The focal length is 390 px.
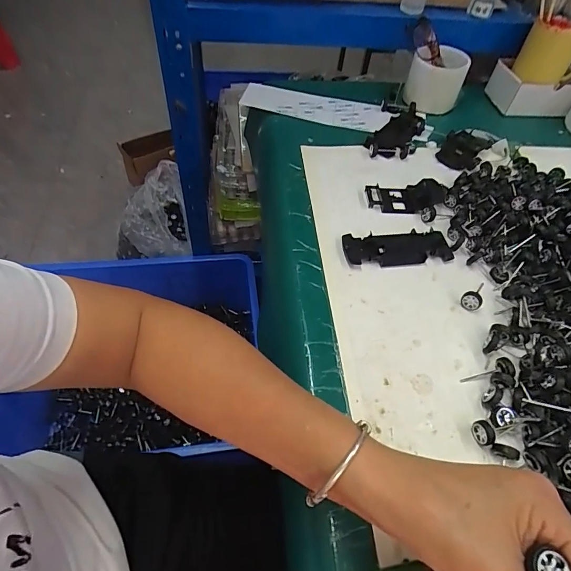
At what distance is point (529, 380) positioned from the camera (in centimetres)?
35.8

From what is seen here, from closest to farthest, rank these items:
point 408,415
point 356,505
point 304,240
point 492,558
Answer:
point 492,558, point 356,505, point 408,415, point 304,240

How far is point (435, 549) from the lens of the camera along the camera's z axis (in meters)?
0.19

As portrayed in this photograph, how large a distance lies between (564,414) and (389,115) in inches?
19.39

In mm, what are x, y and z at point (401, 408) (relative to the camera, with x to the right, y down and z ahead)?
(102, 108, 346)

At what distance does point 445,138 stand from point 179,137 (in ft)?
1.55

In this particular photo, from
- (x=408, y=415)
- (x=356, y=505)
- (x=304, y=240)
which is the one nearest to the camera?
(x=356, y=505)

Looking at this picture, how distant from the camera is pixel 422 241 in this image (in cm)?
46.1

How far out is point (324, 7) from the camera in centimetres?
63.0

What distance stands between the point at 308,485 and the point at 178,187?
1.11m

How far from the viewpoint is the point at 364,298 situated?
41.5 centimetres

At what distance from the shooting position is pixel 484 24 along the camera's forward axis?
0.66 meters

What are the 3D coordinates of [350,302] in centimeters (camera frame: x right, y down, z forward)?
(6.8, 1.8, 41.1)

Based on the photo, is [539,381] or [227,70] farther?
[227,70]

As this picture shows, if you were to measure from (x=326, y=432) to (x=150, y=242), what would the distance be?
1.02 meters

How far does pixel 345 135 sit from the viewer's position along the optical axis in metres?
0.59

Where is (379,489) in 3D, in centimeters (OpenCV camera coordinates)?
(5.0, 10.8, 20.9)

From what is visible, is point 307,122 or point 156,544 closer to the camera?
point 156,544

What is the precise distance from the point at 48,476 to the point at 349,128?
58.9 centimetres

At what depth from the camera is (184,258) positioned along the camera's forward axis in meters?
1.01

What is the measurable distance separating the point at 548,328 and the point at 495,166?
0.27 m

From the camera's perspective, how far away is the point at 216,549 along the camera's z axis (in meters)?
0.48
